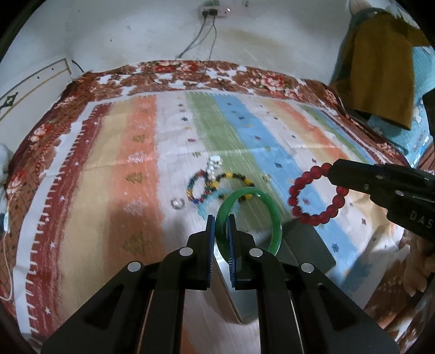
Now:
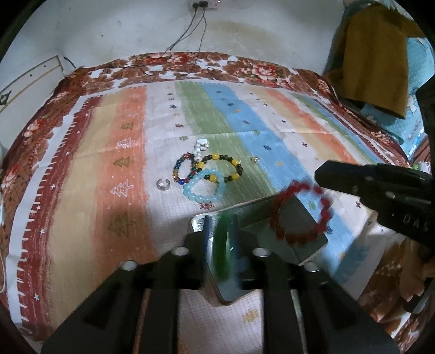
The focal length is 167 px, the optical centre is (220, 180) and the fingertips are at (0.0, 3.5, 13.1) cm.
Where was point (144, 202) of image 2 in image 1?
[159, 222]
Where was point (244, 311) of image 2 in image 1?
[255, 326]
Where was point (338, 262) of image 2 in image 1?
[343, 279]
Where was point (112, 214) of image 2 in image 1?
[126, 233]
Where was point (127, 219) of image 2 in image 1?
[143, 239]
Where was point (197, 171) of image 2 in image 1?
[211, 191]
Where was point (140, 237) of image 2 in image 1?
[157, 256]
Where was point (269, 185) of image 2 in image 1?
[280, 205]
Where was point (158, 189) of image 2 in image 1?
[173, 208]
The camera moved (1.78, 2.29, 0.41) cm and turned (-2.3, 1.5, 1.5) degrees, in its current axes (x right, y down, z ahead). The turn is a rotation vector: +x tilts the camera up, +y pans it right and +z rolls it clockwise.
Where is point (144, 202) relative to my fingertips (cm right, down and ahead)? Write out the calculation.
Same point in image 1: (159, 222)
Lens distortion: too large to triangulate
Estimated depth ~ 23.6 cm
Right of the camera ~ -11.6 cm
Down from the camera ~ 3.4 cm
Offset = (right, down, depth) - fingertips = (-11.6, 3.4, 23.6) - (0.0, 3.5, 13.1) = (-11.6, -0.1, 10.5) cm
Is that point where the fingertips would close? no
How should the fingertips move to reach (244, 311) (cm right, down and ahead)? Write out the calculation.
Same point in image 1: (255, 326)
Lens distortion: too large to triangulate
Estimated depth ~ 15.9 cm
Right of the camera ~ 2.9 cm
Down from the camera ~ 16.3 cm
Offset = (right, down, depth) - fingertips = (2.9, 16.3, 15.9) - (0.0, 3.5, 13.1) = (2.9, 12.8, 2.8) cm
Is that point where the fingertips would close? no
